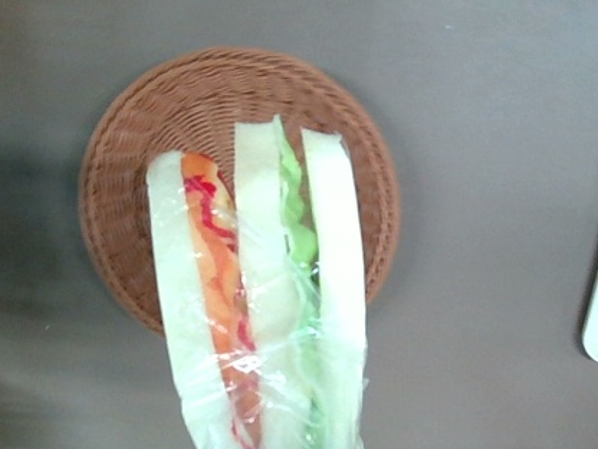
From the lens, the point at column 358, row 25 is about 20.6 inches away.
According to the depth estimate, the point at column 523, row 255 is 22.3 inches from the camera.
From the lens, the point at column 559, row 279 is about 22.5 inches away.
